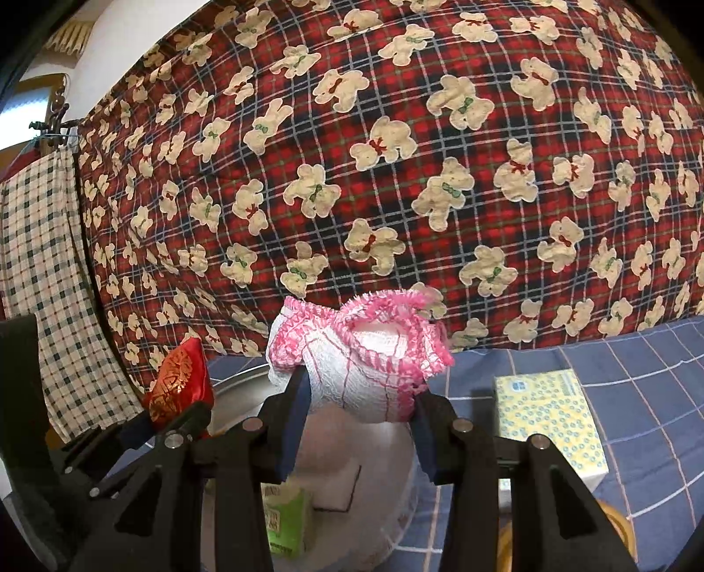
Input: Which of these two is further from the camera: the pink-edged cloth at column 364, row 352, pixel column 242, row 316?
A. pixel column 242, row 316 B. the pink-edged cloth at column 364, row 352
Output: A
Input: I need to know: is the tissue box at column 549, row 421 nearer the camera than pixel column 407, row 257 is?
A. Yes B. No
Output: A
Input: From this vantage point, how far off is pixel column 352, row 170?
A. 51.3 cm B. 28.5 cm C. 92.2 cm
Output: B
